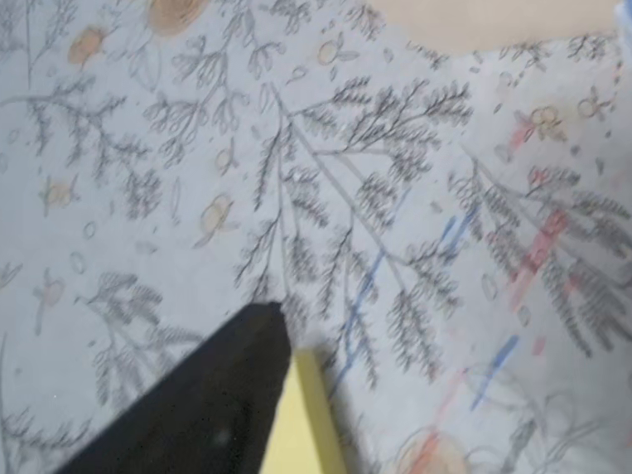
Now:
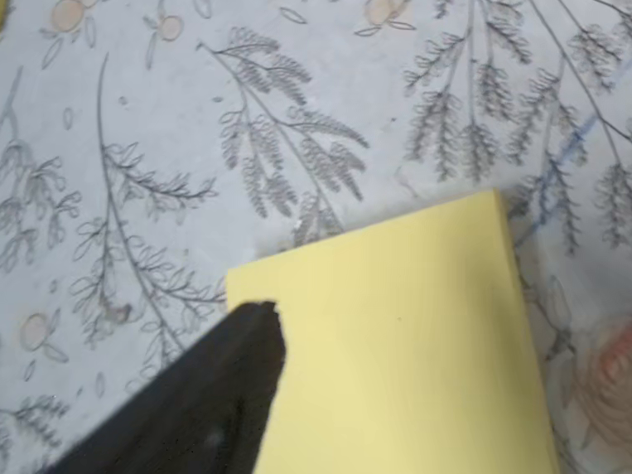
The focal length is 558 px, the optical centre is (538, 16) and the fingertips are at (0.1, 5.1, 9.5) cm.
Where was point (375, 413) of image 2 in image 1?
out of view
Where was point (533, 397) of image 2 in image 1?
out of view
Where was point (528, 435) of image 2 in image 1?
out of view
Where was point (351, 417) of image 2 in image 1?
out of view
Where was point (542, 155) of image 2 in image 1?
[344, 303]
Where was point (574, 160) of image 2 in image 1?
[368, 299]
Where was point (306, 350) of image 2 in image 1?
out of view
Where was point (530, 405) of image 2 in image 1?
out of view
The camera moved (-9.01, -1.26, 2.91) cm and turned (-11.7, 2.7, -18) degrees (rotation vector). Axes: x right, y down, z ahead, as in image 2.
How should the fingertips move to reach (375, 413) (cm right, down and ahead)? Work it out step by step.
Match in image 1: out of view, so can't triangulate
Depth by eye ≈ 13.6 cm
Right of the camera ≈ -4.0 cm
Down from the camera ≈ 9.0 cm
Offset = (right, down, depth) − fingertips = (-4.0, 9.0, 13.6) − (0.1, 5.1, 9.5) = (-4.1, 3.9, 4.1) cm
Is that point where the fingertips would close? no
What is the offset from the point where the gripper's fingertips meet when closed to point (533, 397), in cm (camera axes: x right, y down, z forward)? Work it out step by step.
Match in image 1: out of view, so can't triangulate
Depth by eye ≈ 13.4 cm
Right of the camera ≈ -0.1 cm
Down from the camera ≈ 8.5 cm
Offset = (right, down, depth) − fingertips = (-0.1, 8.5, 13.4) − (0.1, 5.1, 9.5) = (-0.2, 3.4, 3.9) cm
Is that point where the fingertips would close? no
